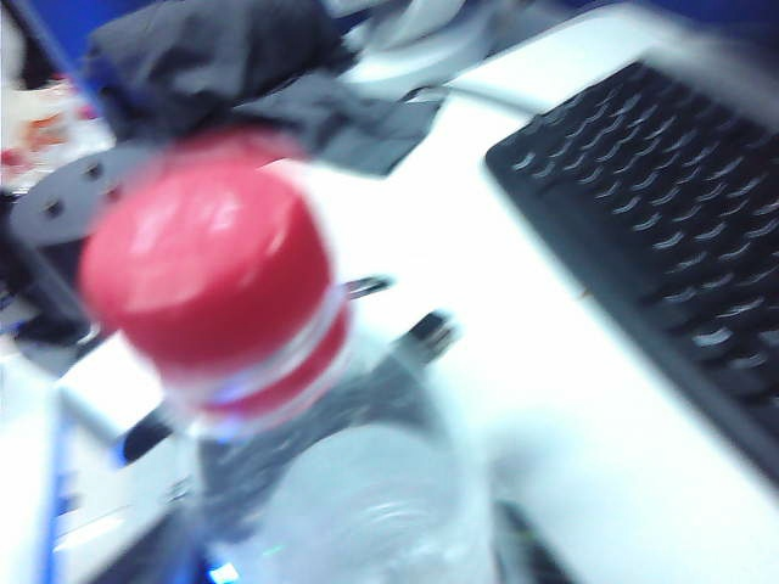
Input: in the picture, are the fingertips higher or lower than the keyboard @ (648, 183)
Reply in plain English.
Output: The fingertips are lower in the picture.
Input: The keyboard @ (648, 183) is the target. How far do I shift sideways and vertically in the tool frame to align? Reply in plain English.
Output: It's 16.0cm to the right and 4.3cm down.
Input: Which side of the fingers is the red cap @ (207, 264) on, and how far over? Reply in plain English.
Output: Maybe 1.6cm to the left.
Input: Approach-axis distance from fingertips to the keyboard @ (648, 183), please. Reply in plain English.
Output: 27.2cm more.
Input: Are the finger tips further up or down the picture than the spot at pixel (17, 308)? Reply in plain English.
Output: The finger tips are further down in the picture.
